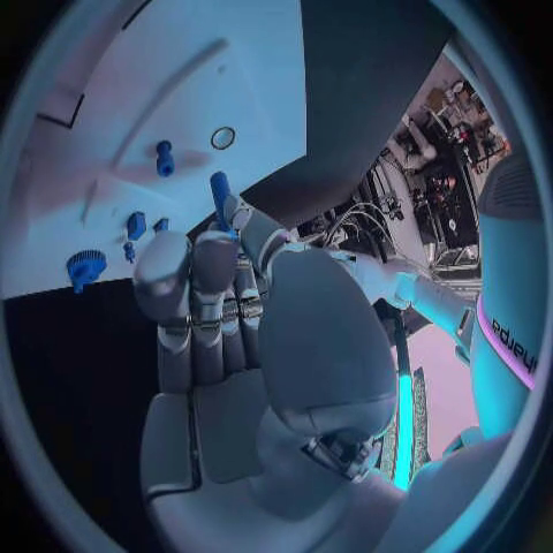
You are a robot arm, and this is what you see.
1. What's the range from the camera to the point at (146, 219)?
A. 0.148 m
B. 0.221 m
A
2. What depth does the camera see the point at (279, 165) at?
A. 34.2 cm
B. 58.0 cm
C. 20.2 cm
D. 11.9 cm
C
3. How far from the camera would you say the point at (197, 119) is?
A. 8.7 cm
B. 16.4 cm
A
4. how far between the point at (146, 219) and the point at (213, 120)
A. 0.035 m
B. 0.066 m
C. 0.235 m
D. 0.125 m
D
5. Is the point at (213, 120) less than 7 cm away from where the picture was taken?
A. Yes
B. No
B
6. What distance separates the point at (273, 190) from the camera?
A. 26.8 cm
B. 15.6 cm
A
